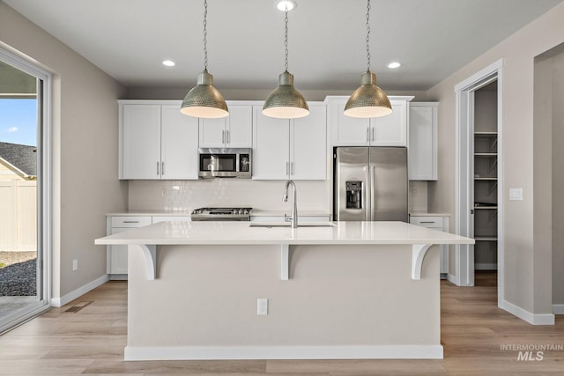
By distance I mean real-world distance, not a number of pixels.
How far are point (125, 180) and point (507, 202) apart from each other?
465cm

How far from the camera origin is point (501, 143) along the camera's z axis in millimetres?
3484

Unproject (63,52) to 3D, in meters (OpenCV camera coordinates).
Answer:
(-2.16, -1.35, 3.52)

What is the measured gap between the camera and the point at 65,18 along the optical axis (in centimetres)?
298

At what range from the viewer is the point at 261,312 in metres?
2.47

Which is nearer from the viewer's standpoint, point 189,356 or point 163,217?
point 189,356

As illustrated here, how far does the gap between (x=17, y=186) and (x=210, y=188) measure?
232 centimetres

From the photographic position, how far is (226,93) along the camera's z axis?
507 centimetres

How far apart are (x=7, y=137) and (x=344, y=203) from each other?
11.2ft

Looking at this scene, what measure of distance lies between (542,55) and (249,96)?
336 centimetres

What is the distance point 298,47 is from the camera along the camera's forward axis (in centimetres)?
355

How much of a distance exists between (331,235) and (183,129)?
3.11 m

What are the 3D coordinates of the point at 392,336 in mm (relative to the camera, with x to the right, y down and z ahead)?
(772, 1039, 2475)

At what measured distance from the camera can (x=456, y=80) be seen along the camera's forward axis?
4344mm

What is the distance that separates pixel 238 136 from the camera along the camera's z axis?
4.71 m

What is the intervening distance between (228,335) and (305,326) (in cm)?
54

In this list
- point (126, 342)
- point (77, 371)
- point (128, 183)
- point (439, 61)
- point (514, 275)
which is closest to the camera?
point (77, 371)

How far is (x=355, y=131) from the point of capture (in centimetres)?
456

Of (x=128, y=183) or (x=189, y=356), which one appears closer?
(x=189, y=356)

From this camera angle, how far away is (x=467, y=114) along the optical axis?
4289 mm

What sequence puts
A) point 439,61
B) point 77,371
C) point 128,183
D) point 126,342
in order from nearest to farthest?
point 77,371 < point 126,342 < point 439,61 < point 128,183

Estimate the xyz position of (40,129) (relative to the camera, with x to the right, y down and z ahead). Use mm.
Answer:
(-2308, -565, 3396)

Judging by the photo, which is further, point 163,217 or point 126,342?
point 163,217
